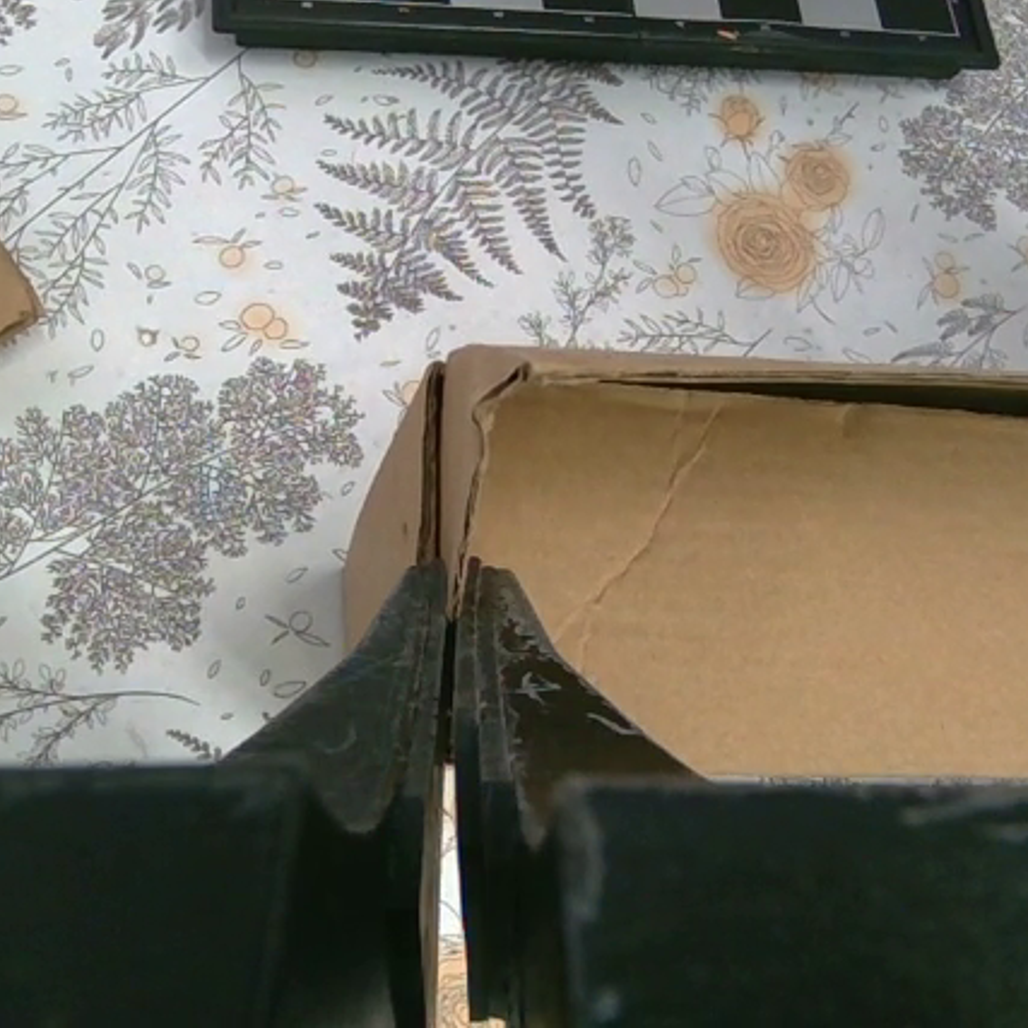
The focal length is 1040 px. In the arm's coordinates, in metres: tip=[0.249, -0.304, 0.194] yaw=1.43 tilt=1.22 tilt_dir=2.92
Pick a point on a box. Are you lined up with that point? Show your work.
Box: at (884, 571)
Going straight down, the gripper lands at: (356, 717)
Offset right in the picture ~ 0.061 m
Offset up in the picture ~ 0.003 m
Picture right, in the arm's axes = (cos(yaw), sin(yaw)) = (cos(1.43), sin(1.43)) = (0.140, 0.990)
Picture up, in the arm's axes = (-sin(yaw), cos(yaw)) = (-0.990, 0.140)
Move = offset right * picture right + offset up * picture up = 0.061 * (0.140, 0.990) + 0.003 * (-0.990, 0.140) = (0.006, 0.061) m
Target = tip + move = (0.249, -0.304) + (0.006, 0.061) = (0.255, -0.243) m
Distance to move = sqrt(0.006**2 + 0.061**2) = 0.061 m
Lined up (within 0.02 m)? 0.061 >= 0.02, so no
